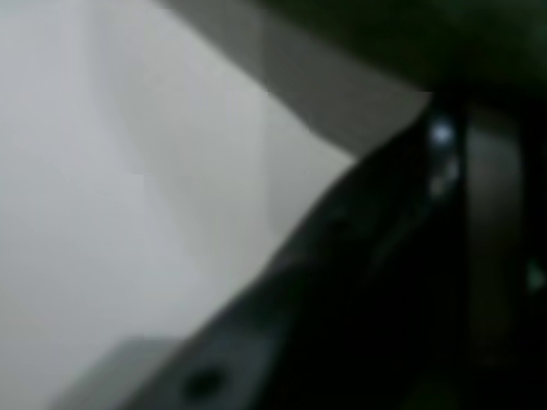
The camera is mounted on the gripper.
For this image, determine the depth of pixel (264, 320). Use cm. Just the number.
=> 7.4
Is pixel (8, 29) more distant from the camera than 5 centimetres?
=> yep
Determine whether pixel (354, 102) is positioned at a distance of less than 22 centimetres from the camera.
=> yep
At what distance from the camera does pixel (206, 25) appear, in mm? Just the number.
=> 126
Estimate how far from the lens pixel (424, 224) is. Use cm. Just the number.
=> 9.0
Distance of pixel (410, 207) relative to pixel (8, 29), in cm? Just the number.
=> 7.6
